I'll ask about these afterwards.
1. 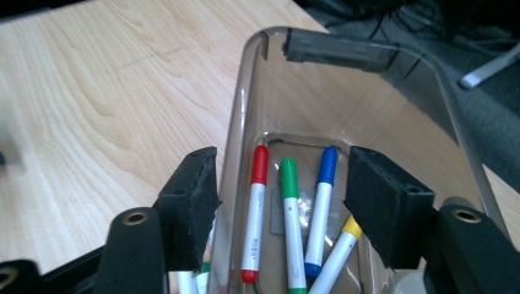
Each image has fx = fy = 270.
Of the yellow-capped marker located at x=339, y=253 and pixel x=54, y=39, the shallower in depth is the yellow-capped marker located at x=339, y=253.
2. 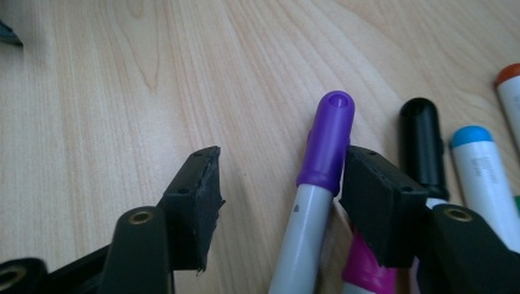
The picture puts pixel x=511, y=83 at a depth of 12.8 centimeters.
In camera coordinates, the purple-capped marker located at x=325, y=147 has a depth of 9.5 centimeters.
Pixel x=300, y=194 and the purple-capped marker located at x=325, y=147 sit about 2.1 centimeters from each other.
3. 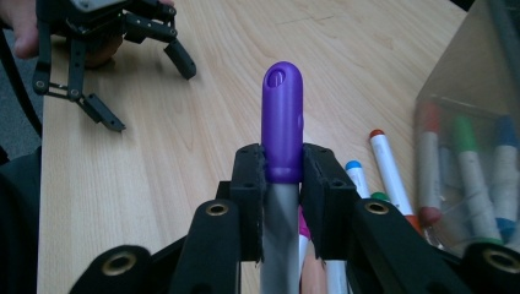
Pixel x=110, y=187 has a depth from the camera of 22.3 centimeters.
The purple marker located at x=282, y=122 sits 10.9 centimeters from the camera.
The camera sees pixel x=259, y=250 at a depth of 7.9 centimeters.
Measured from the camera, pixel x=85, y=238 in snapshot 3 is 20.0 centimeters away.
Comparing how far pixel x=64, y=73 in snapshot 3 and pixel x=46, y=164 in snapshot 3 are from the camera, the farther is pixel x=64, y=73 in snapshot 3.
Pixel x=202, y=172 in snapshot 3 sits 23.7 centimeters from the camera.
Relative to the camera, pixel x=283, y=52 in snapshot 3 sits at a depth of 33.9 centimeters.
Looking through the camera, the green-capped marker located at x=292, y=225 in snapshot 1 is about 25.1 centimeters away.
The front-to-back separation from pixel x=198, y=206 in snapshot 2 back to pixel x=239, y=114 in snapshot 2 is 6.0 centimeters.
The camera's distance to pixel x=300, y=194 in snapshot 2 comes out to 10.2 centimeters.
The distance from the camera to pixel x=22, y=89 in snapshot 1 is 31.6 centimeters.
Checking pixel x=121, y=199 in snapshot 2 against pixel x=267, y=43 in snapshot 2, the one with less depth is pixel x=121, y=199 in snapshot 2.
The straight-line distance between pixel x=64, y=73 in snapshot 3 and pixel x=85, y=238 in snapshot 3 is 19.0 centimeters.
